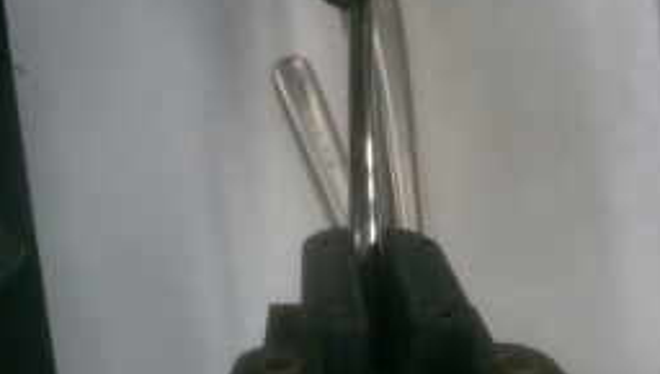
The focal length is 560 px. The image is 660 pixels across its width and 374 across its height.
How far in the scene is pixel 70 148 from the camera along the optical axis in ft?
0.549

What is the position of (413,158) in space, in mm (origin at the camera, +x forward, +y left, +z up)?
(191, -28, 9)

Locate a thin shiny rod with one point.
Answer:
(362, 91)

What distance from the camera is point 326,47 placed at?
7.42 inches

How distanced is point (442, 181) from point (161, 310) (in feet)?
0.335

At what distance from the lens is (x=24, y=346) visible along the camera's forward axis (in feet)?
0.659

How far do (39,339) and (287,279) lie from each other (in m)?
0.101

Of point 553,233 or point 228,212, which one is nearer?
point 228,212

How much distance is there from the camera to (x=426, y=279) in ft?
0.271

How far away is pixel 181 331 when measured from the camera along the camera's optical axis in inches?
6.70

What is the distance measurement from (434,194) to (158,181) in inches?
3.59

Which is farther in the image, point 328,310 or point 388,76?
point 388,76

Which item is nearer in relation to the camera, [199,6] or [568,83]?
[199,6]

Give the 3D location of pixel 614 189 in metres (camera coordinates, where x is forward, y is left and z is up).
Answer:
(0.210, -0.105, -0.001)

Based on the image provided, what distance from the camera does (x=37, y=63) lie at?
16.7cm

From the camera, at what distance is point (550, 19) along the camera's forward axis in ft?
0.685

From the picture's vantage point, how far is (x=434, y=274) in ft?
0.275
